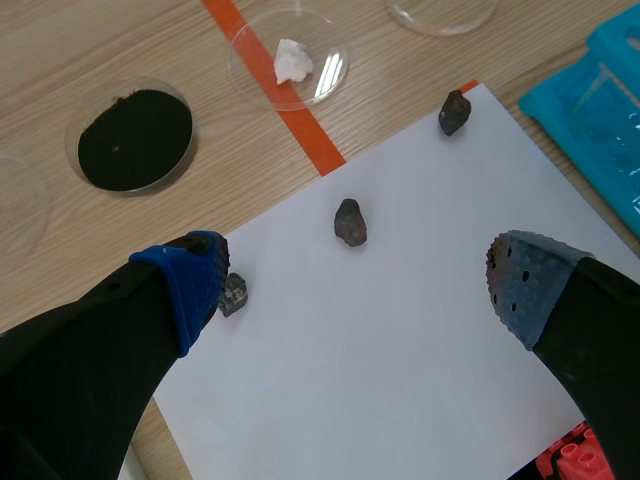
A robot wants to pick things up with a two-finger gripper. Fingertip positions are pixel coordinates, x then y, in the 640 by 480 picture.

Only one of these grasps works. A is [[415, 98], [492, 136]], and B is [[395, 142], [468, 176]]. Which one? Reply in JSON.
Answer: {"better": "A", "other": "misses"}

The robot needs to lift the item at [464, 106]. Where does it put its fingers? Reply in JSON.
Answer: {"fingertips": [[424, 108], [478, 132]]}

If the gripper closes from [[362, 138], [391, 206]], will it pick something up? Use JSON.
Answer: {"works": false, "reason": "misses"}

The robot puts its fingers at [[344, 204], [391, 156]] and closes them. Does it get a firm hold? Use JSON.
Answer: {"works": false, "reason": "finger_hits_object"}

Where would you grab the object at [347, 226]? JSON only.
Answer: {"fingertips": [[317, 235], [377, 217]]}

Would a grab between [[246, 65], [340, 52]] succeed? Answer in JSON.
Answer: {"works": true}

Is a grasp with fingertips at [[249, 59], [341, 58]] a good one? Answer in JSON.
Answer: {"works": true}

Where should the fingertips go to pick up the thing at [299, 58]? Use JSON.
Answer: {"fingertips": [[261, 69], [326, 61]]}

